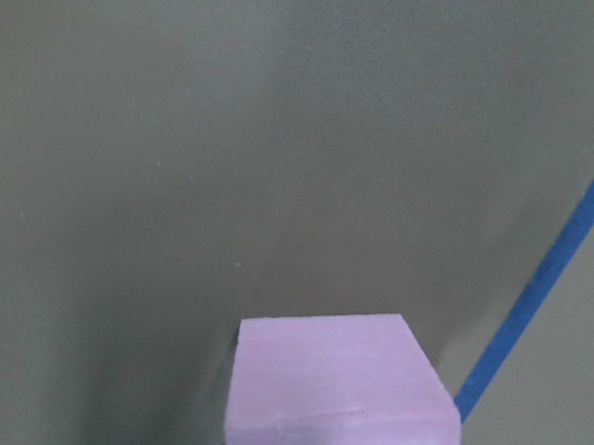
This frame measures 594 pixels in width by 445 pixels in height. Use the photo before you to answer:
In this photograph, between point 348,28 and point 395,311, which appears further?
point 395,311

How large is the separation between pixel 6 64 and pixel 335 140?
0.374ft

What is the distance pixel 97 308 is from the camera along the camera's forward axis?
16.5 centimetres

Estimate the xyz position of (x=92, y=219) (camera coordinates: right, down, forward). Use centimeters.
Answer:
(-7.5, -0.1, 15.7)

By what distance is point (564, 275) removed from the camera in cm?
16.9

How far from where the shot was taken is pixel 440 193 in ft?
0.523

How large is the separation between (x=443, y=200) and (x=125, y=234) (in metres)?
0.119

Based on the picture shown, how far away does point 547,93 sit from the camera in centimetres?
15.2

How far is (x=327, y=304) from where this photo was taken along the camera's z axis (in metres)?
0.168

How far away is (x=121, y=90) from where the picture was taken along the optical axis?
0.146 m

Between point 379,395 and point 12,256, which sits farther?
point 12,256

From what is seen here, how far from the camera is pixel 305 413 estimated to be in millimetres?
108

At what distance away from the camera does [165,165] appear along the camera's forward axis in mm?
153

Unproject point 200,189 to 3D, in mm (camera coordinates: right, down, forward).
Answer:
(-35, -11, 156)

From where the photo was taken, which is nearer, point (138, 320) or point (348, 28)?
point (348, 28)

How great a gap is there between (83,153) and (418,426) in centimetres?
13.7

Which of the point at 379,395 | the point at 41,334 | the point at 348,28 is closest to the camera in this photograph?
the point at 379,395

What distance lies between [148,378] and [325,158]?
11.3 cm

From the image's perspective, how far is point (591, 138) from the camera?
0.157m

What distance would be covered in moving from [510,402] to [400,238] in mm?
90

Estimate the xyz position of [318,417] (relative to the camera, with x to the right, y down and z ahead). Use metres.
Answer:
(0.005, 0.049, 0.107)

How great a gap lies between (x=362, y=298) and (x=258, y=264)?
4.3cm

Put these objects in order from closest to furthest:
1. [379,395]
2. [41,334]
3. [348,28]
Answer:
1. [379,395]
2. [348,28]
3. [41,334]
